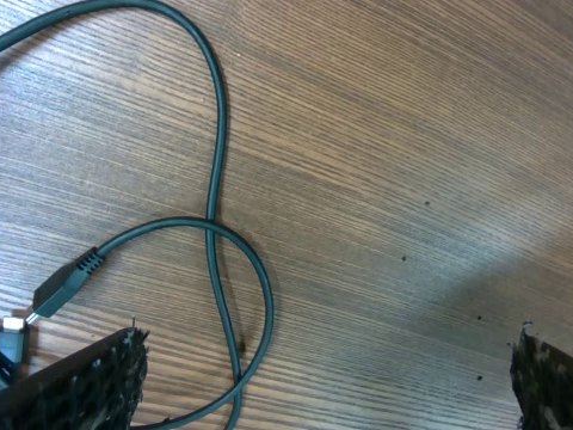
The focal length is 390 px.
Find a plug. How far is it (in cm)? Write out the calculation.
Location: (65, 282)
Edge pixels: (32, 313), (97, 253)
Apparent size = √((97 − 32)² + (313 − 253)²) = 88 px
Actual size ≈ 4.6 cm
Distance = focal length × actual size / apparent size = 390 × 4.6 / 88 = 20.4 cm
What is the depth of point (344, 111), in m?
0.242
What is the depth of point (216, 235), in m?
0.239
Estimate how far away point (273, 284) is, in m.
0.254
